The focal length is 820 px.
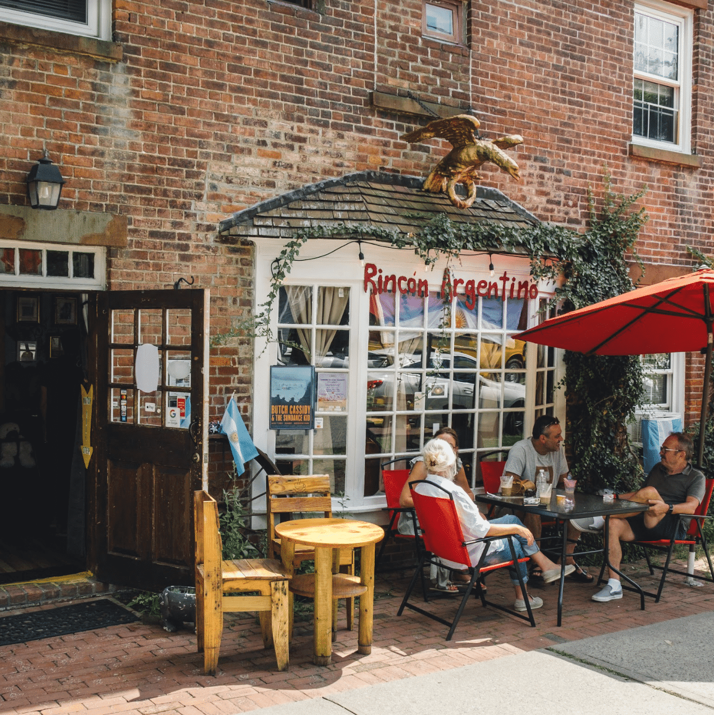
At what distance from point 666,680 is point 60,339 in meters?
6.81

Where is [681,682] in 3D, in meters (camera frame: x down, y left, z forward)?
(1.91, -1.91, 4.82)

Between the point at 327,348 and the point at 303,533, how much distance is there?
227cm

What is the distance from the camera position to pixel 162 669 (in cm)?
494

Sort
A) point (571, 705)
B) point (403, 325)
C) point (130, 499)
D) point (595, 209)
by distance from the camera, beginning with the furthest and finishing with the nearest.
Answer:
1. point (595, 209)
2. point (403, 325)
3. point (130, 499)
4. point (571, 705)

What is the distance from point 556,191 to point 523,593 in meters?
4.46

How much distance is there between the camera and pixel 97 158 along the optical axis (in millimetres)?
6215

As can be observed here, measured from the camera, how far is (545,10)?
8.52 metres

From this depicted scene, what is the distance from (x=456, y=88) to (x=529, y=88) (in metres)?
0.92

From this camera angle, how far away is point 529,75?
8406 millimetres

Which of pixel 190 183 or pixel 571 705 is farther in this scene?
pixel 190 183

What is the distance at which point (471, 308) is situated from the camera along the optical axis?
7.81 metres

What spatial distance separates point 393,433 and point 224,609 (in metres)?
2.94

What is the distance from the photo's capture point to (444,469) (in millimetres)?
5805

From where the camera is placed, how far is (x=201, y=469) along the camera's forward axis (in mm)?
5688

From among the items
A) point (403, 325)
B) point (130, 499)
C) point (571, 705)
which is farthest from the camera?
point (403, 325)

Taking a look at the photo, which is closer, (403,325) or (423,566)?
(423,566)

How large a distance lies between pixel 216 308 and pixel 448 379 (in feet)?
7.78

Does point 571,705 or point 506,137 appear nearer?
point 571,705

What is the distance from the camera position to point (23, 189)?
5918 millimetres

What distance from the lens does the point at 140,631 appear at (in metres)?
5.61

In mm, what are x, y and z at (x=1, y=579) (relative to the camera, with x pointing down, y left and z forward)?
(1750, 2803, 6473)

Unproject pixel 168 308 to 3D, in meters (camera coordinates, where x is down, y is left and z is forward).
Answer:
(-0.35, 1.35, 5.87)
